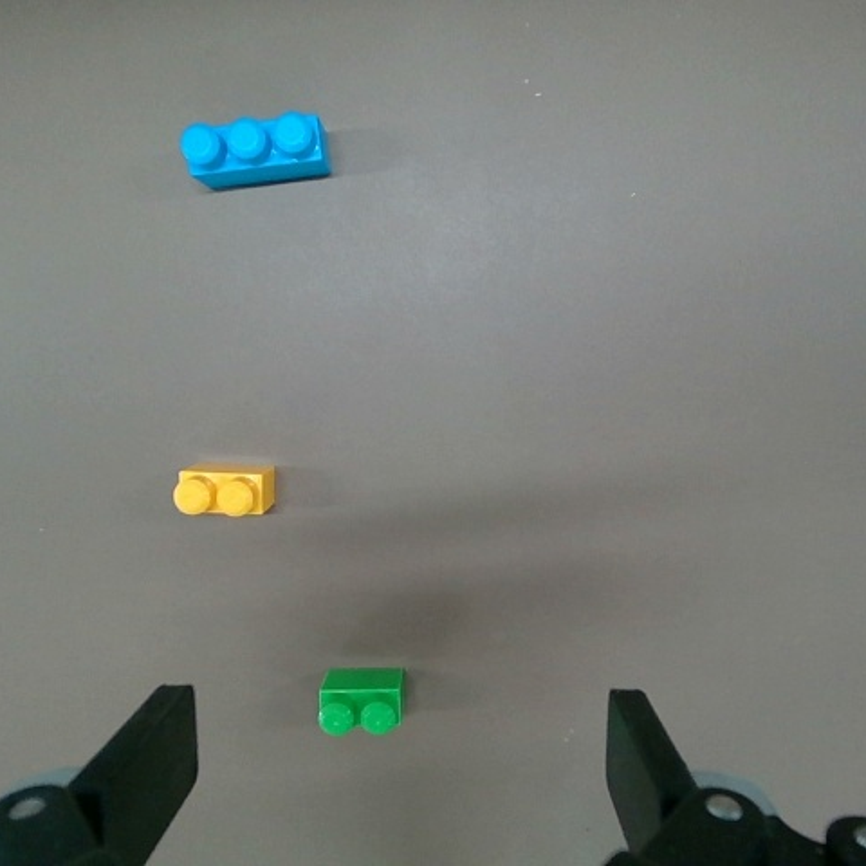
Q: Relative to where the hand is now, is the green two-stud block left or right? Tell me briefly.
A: Left, as far as I can tell.
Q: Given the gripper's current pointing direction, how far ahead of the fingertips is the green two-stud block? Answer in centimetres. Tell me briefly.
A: Approx. 35.9 cm.
